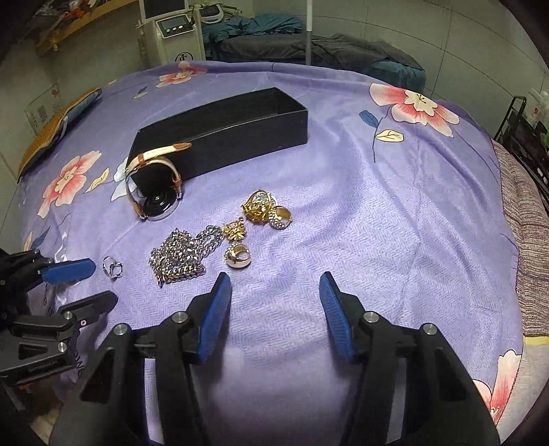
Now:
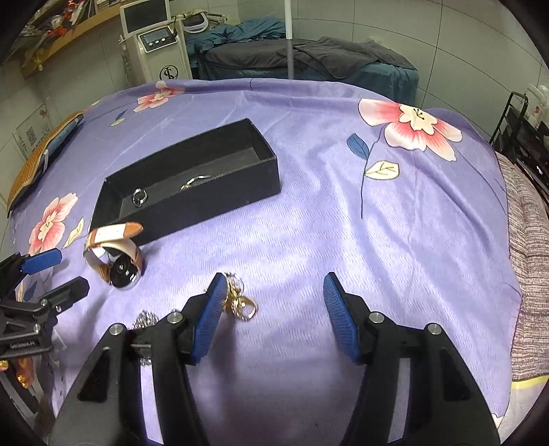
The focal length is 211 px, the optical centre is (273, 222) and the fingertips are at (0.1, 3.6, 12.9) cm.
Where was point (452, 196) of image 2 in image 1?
[450, 160]
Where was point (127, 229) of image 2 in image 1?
[177, 146]
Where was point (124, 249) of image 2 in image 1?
[170, 165]
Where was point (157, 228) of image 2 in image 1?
[194, 164]
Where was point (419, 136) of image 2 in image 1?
[421, 116]
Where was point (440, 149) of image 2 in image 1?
[439, 127]
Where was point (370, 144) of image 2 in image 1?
[378, 118]
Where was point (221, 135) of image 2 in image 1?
[250, 101]
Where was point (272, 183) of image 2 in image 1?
[302, 133]
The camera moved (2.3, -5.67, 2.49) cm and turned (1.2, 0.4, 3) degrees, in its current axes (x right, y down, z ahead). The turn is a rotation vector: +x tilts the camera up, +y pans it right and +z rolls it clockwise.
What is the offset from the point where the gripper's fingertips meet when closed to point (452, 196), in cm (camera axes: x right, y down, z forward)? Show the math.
In image 1: (450, 160)
Lens distortion: too large to triangulate
Depth by eye ≈ 16.2 cm
Right of the camera ≈ 18.9 cm
Down from the camera ≈ -2.7 cm
Offset = (right, down, depth) − fingertips = (18.9, -2.7, 16.2) − (0.1, 3.6, 12.9) = (18.8, -6.3, 3.3) cm
Between the fingers? no
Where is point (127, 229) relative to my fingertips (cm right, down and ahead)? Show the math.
In image 1: (177, 146)
Lens distortion: too large to triangulate
Depth by eye ≈ 13.5 cm
Right of the camera ≈ -11.3 cm
Down from the camera ≈ 0.6 cm
Offset = (right, down, depth) − fingertips = (-11.3, 0.6, 13.5) − (0.1, 3.6, 12.9) = (-11.4, -3.0, 0.6) cm
Between the fingers? no
